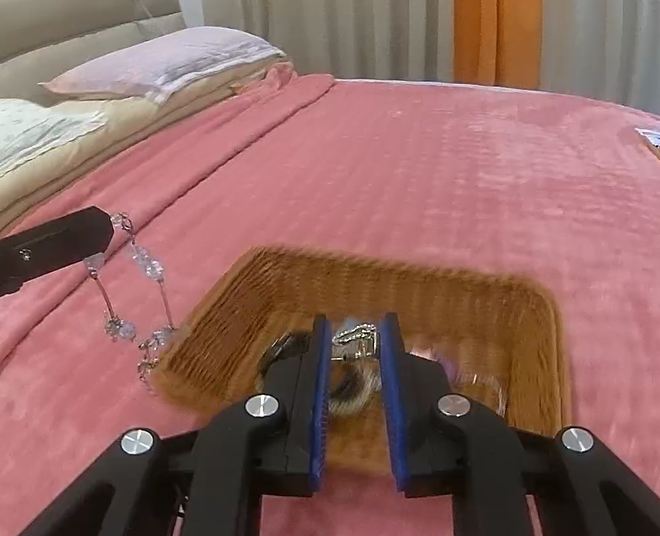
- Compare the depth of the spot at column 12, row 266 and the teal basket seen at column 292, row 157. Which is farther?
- Not found
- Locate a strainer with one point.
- Not in this picture
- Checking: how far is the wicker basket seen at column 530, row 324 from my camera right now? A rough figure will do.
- 12 in
